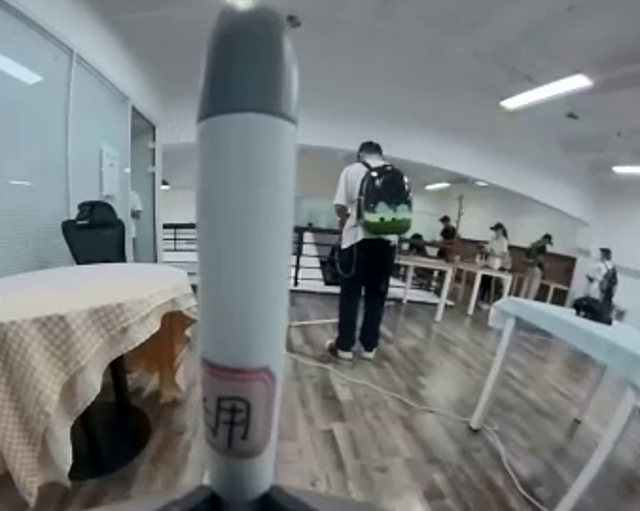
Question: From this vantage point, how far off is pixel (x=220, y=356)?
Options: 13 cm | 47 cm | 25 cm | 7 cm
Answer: 7 cm

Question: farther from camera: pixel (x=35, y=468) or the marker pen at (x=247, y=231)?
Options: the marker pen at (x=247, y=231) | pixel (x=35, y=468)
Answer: pixel (x=35, y=468)

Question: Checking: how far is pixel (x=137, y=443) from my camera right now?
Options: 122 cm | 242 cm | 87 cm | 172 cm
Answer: 87 cm

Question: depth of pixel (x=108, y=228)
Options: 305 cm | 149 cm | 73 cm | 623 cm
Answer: 149 cm

